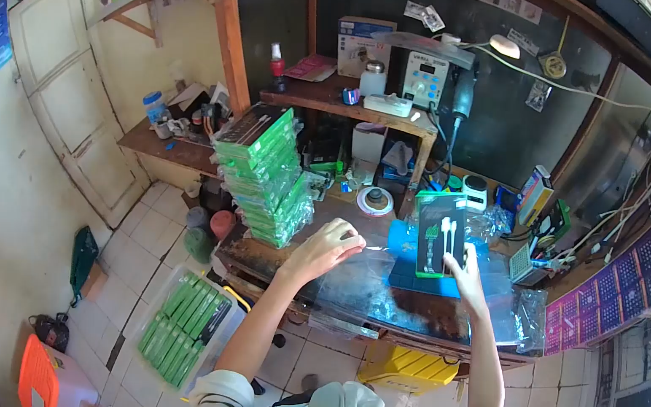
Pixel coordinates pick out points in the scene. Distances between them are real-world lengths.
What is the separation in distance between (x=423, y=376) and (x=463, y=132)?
3.046 ft

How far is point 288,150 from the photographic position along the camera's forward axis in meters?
0.573

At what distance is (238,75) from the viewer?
0.464 metres

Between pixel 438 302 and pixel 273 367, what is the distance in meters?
0.935

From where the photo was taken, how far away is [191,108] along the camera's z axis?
88.4cm

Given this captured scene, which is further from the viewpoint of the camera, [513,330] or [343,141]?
[343,141]

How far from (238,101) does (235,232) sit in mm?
349

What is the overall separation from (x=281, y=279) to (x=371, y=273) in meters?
0.277

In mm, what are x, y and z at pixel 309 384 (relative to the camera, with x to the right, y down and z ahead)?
(-93, 861, 1018)

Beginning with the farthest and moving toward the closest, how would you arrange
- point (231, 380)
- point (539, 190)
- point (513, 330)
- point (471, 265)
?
point (539, 190), point (513, 330), point (471, 265), point (231, 380)

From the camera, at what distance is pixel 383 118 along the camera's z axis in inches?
19.37

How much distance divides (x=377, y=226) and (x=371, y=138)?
34.7 cm

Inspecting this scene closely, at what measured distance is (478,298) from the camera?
0.352 metres

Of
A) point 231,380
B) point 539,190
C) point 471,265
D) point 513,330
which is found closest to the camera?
point 231,380

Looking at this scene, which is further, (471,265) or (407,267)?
(407,267)

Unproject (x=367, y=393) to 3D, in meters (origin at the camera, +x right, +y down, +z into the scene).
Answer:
(0.081, 0.399, 0.432)

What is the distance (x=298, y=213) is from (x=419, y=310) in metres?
0.387

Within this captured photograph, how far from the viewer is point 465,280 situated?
1.240 ft

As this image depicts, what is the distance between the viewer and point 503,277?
563mm

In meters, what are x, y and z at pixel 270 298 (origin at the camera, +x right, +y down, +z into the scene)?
(-0.086, 0.147, 0.378)

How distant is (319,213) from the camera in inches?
28.56

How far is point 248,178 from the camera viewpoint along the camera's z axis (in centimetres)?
49.9
